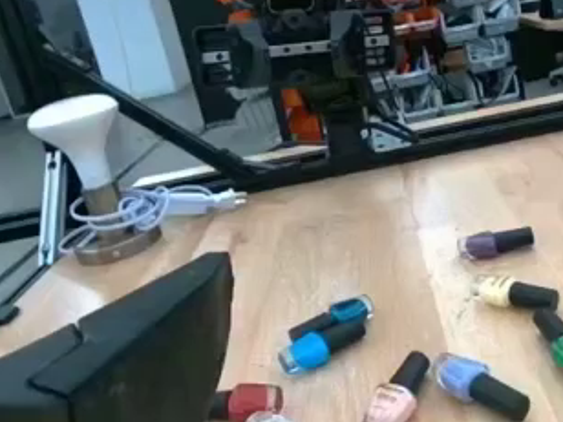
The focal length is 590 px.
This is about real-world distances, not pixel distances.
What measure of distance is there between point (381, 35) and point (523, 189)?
0.217 meters

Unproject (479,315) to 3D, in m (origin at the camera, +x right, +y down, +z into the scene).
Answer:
(0.141, 0.074, 0.410)

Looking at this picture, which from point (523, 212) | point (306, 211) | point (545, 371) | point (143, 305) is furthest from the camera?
point (306, 211)

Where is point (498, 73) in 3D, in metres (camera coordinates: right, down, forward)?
(0.848, -0.537, 2.197)

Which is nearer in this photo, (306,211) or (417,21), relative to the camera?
(306,211)

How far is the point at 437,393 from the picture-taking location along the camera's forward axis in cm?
35.1

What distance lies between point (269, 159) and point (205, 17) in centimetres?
310.6

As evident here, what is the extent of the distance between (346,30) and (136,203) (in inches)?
13.17

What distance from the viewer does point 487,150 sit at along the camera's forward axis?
721mm

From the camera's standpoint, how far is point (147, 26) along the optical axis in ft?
16.741

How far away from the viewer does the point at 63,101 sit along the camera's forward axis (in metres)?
0.757

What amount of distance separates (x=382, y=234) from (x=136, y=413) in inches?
20.09

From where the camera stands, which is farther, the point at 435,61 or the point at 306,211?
the point at 435,61

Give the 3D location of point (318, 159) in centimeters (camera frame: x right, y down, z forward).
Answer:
(5.4, -7.2, 82.4)

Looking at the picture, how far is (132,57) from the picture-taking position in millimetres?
5170

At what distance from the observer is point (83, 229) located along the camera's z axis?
0.727 meters

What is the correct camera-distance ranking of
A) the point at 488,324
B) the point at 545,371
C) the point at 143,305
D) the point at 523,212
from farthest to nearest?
the point at 523,212, the point at 488,324, the point at 545,371, the point at 143,305

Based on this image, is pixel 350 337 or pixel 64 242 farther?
pixel 64 242

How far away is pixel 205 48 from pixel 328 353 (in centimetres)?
29.6

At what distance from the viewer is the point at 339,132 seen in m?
0.754

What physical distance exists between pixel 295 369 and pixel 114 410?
0.345m

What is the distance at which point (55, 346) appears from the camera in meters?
0.074

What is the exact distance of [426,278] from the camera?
474 millimetres
